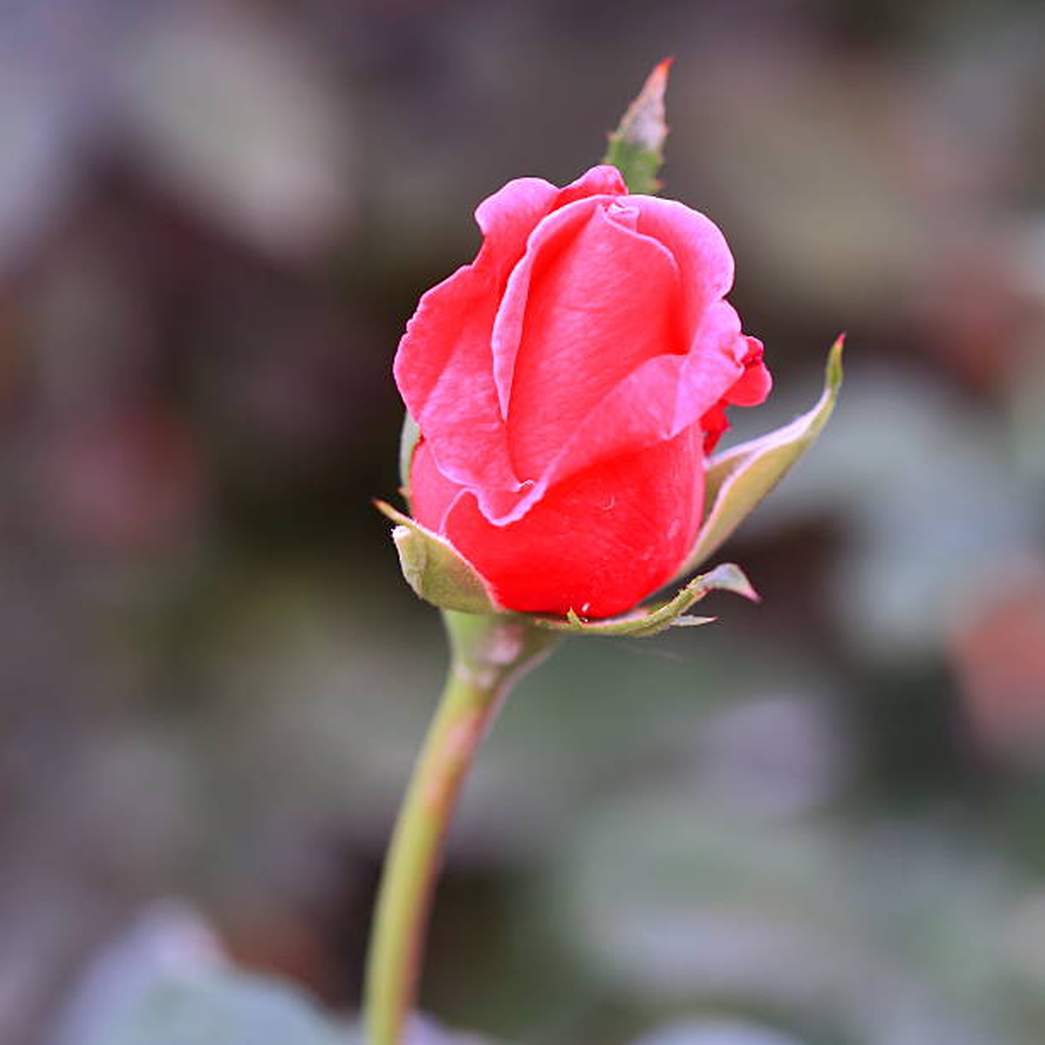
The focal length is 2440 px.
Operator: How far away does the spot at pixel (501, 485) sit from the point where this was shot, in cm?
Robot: About 20.3 centimetres
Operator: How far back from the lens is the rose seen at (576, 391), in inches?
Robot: About 7.9 inches
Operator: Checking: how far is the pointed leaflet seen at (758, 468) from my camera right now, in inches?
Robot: About 8.5 inches
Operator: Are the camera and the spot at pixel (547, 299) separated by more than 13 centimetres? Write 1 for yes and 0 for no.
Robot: 1
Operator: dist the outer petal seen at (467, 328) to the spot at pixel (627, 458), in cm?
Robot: About 1.8 centimetres
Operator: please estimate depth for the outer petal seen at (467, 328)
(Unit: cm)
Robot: About 20.8 centimetres
